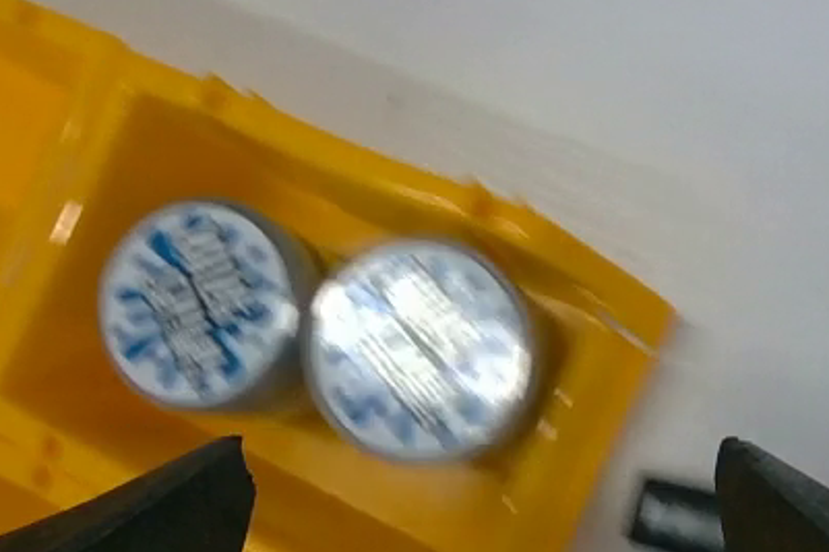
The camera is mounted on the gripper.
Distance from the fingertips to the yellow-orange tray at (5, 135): 29 cm.
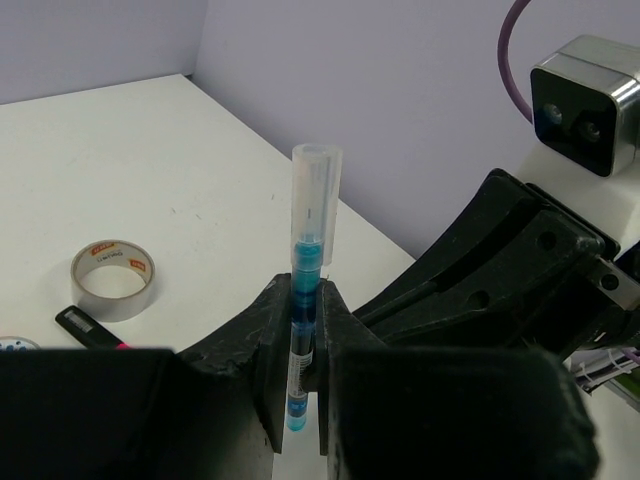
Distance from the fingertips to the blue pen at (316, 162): 5 cm.
